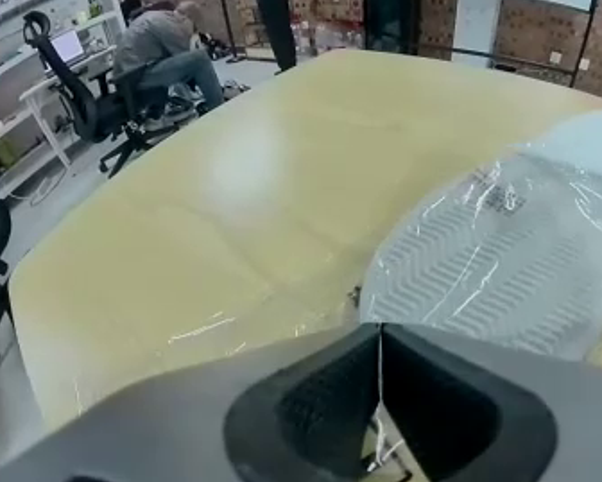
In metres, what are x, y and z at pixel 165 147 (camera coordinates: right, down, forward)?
(-0.157, -0.099, 0.295)

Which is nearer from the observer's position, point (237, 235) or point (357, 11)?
point (237, 235)

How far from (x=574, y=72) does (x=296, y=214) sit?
2239mm

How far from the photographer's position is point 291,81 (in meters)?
0.36

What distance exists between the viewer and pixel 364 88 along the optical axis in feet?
1.00

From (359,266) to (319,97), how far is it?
24.4cm

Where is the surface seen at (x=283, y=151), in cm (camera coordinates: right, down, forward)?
(-1.8, -8.1, 24.4)

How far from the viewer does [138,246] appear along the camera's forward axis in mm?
206

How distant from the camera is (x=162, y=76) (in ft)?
4.94

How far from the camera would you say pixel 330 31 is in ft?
7.24

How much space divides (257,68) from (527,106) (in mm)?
3341

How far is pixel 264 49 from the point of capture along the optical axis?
3.06 m

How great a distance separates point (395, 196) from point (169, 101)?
260.9 cm

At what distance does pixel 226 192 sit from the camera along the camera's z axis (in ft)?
0.73

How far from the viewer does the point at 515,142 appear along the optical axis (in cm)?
18.9

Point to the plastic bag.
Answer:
(504, 255)

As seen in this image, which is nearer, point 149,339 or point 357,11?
point 149,339

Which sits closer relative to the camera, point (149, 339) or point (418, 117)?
point (149, 339)
